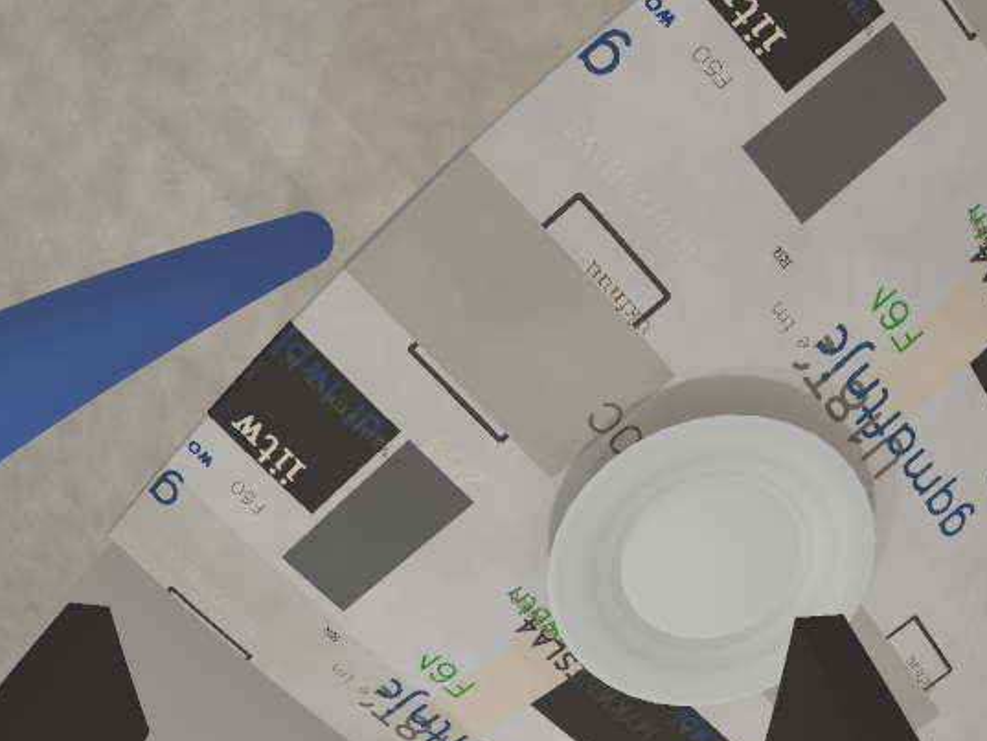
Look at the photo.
(1) how should u move the fingers to reach the point at (640, 309) (side, height, depth)
Give it in centimetres. Return JSON. Positive means right and down and forward.
Solution: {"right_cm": 6.1, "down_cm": -0.6, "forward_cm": 22.5}
(2) What's the forward offset of the plate at pixel (708, 558) from the fingertips along the tool axis in centimetres? Return JSON.
Solution: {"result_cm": 22.0}
(3) How far is it from the fingertips to the point at (521, 409) in centimetres? Return JSON.
Solution: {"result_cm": 22.9}
(4) How far should you strafe to line up with the plate at pixel (708, 558) in centimetres? Return JSON. Positive means right.
Solution: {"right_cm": 10.0}
(5) Along the gripper's pointing direction, would the point at (408, 361) lie beyond a 10cm advance? Return JSON.
Solution: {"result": true}
(6) Relative to my gripper, is the point at (408, 361) on the left or the right? Return JSON.
Solution: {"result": "left"}
